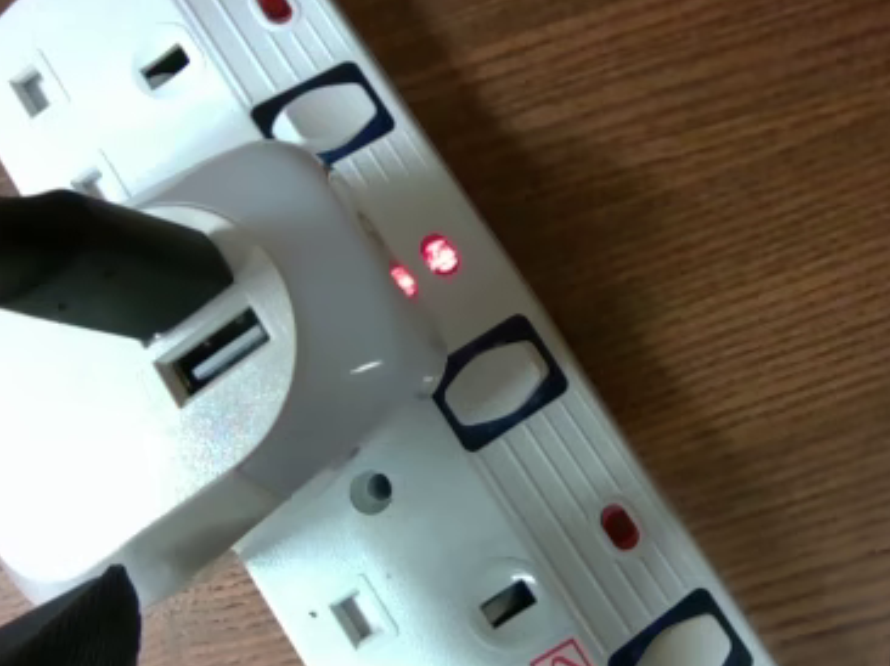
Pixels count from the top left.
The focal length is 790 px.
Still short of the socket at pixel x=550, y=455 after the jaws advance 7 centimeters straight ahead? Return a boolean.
false

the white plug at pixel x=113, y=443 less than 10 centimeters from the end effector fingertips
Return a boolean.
true

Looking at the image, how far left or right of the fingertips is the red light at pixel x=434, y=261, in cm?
left: 1.4 centimeters

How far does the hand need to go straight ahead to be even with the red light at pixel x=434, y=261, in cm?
5.5 centimeters

